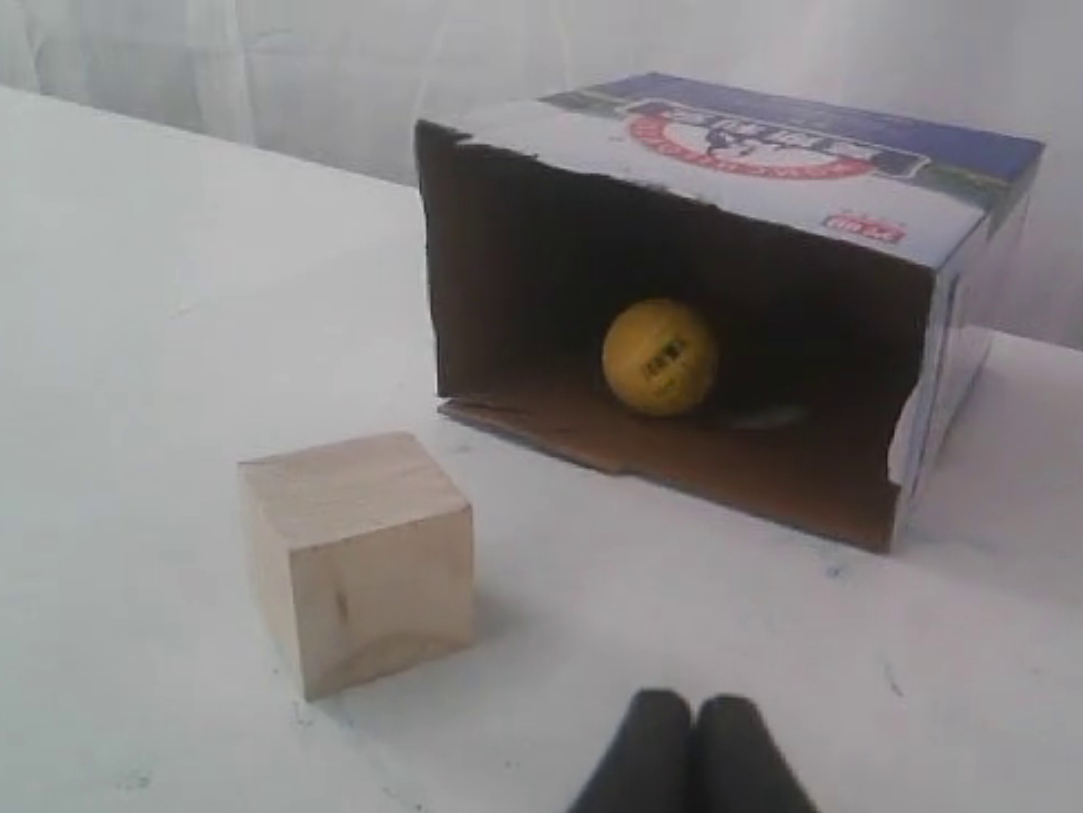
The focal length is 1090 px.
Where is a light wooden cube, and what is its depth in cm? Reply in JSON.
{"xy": [356, 563], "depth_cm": 35.3}
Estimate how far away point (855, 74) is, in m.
0.743
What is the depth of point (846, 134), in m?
0.546
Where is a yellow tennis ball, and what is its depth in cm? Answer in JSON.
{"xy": [660, 360], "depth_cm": 52.2}
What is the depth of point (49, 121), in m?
0.907
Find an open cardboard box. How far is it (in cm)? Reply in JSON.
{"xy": [944, 334], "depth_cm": 44.4}
